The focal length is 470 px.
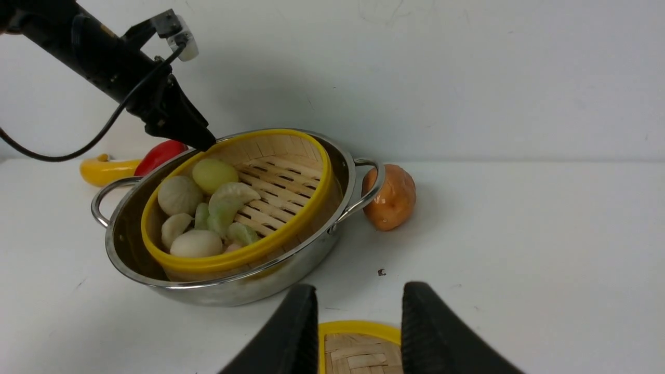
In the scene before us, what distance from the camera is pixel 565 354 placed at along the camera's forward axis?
1.243ft

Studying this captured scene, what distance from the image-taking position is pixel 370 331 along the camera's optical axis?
0.414m

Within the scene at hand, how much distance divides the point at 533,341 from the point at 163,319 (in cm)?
35.9

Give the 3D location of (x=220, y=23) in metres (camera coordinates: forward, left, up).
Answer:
(0.587, 0.151, 0.213)

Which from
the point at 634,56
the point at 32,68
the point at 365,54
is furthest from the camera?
the point at 32,68

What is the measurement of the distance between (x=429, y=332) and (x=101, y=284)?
558 mm

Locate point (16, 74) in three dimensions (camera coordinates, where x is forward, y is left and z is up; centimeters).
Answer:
(73.8, 51.0, 19.0)

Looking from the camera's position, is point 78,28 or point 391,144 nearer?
point 78,28

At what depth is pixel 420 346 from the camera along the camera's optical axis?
0.313 ft

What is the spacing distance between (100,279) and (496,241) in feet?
1.494

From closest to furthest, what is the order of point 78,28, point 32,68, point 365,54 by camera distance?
1. point 78,28
2. point 365,54
3. point 32,68

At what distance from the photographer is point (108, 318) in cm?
50.9

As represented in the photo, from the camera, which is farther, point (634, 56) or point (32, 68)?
point (32, 68)

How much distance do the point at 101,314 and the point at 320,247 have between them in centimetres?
25.8

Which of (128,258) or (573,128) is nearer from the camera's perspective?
(128,258)

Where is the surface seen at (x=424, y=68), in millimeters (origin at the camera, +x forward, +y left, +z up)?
(556, -96, 149)

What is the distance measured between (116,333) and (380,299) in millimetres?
275

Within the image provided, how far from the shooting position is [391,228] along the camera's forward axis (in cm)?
52.0

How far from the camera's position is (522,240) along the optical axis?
1.586ft

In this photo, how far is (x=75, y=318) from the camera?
20.45 inches

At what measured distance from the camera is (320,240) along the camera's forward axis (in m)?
0.458

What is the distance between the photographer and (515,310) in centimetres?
41.9

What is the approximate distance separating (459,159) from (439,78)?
4.64 inches
